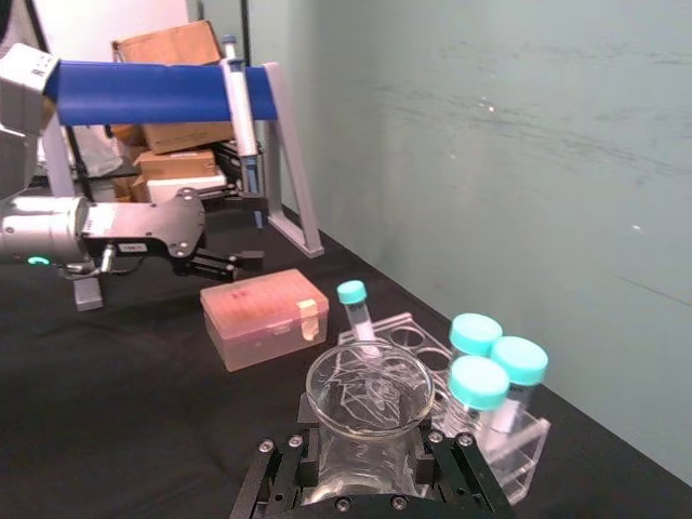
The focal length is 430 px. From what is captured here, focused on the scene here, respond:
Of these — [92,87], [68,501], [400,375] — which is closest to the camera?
[400,375]

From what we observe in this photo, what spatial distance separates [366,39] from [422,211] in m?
0.477

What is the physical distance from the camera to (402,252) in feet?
3.875

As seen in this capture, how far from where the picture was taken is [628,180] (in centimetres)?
64.6

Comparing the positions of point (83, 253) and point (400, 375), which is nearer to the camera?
point (400, 375)

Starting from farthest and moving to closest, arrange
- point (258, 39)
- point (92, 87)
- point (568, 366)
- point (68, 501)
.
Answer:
1. point (258, 39)
2. point (568, 366)
3. point (92, 87)
4. point (68, 501)

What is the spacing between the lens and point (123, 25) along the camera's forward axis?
241.1 cm

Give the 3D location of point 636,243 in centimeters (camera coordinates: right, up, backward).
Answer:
(45.5, 2.7, -65.7)

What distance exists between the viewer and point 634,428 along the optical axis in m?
0.735

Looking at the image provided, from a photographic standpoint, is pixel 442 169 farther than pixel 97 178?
No

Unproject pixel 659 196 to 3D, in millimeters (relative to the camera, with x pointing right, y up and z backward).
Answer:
(460, 94, -616)

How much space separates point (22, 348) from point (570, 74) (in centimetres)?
84.3

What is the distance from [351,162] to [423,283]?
0.433 metres

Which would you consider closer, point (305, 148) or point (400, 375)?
point (400, 375)

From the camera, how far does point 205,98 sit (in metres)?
0.535

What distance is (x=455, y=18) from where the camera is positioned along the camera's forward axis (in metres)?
0.854

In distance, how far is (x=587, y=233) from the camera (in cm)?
72.0

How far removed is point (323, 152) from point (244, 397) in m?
1.141

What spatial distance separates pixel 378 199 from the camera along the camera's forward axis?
4.002 ft

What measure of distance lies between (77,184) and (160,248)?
960 millimetres

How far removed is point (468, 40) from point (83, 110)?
0.706 metres

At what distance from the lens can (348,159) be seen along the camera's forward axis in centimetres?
130.5

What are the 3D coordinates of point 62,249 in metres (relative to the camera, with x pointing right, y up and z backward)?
(-0.228, 0.009, -0.340)
